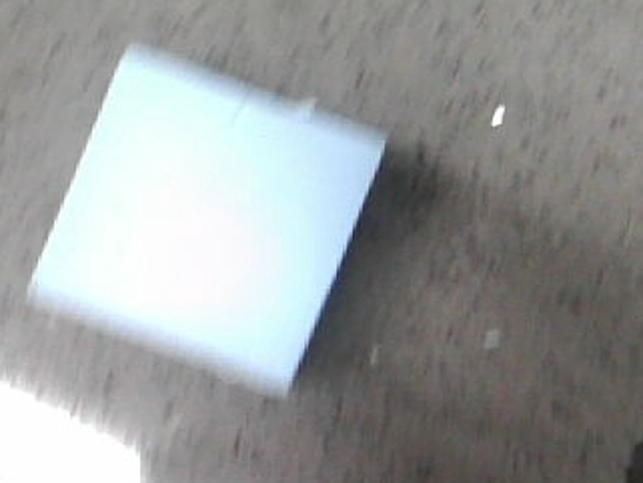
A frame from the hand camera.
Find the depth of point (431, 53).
27.0 cm
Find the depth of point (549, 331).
26.3 cm
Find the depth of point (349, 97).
26.8 cm
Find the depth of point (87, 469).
25.6 cm
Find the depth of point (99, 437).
25.7 cm
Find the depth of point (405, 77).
26.9 cm
